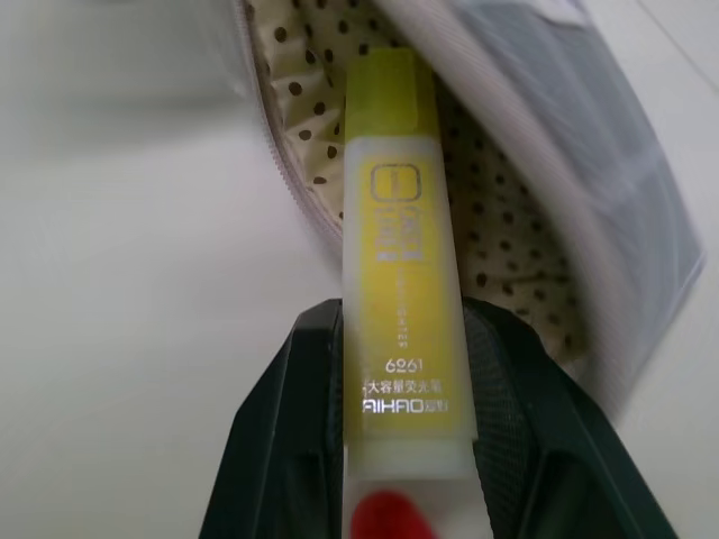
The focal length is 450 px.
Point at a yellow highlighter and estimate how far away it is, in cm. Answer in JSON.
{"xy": [410, 429], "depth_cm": 7.7}
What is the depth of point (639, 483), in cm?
5.6
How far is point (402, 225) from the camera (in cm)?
9.4
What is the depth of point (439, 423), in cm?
7.8
